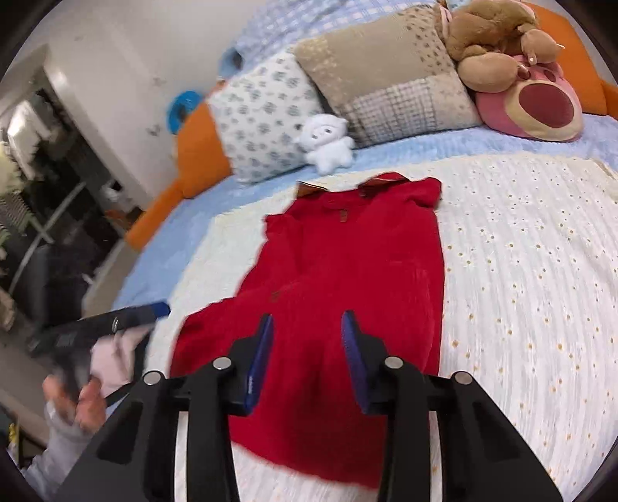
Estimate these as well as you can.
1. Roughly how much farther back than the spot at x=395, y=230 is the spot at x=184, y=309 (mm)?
203
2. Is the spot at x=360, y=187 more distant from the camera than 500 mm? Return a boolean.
False
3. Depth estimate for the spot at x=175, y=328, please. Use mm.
475
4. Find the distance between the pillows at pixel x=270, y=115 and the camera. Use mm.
594
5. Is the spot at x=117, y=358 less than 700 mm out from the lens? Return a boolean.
True
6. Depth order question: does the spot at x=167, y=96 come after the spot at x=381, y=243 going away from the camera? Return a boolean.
True
